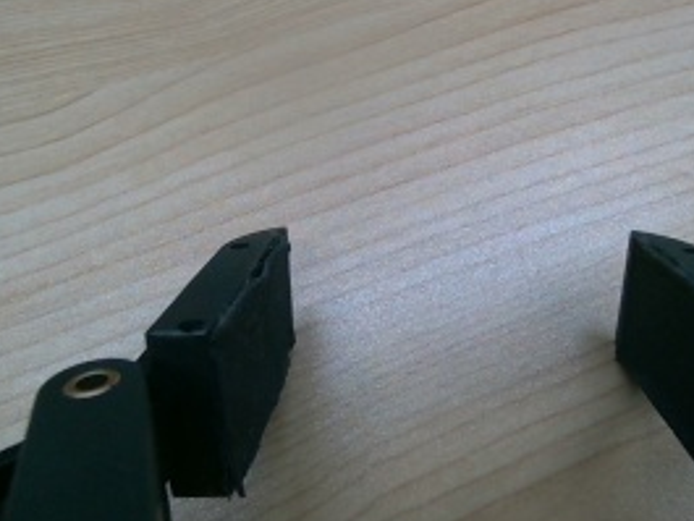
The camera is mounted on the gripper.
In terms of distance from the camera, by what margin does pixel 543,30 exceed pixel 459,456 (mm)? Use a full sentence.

Compared with pixel 459,456, pixel 543,30 is farther from the lens by 48 mm.

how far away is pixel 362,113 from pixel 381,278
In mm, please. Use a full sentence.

The vector from pixel 381,278 to pixel 362,113 has a length of 44 mm.

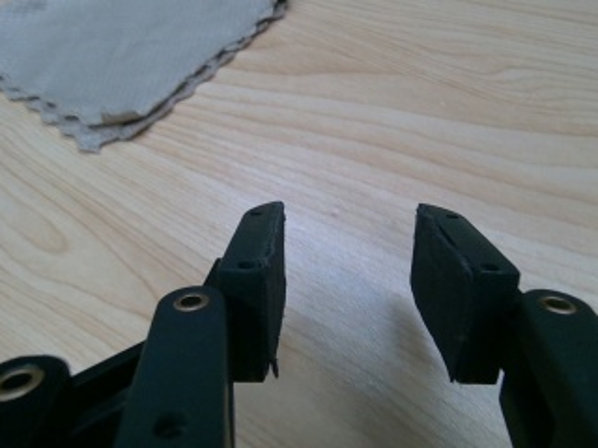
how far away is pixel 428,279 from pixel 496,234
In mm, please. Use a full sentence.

The vector from pixel 496,234 to pixel 428,279 has a length of 53 mm.

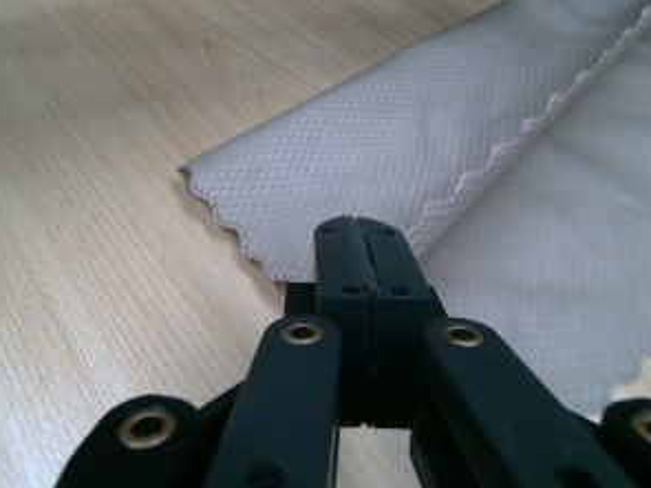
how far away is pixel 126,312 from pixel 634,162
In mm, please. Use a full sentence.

The vector from pixel 634,162 to pixel 126,312 has a length of 188 mm.

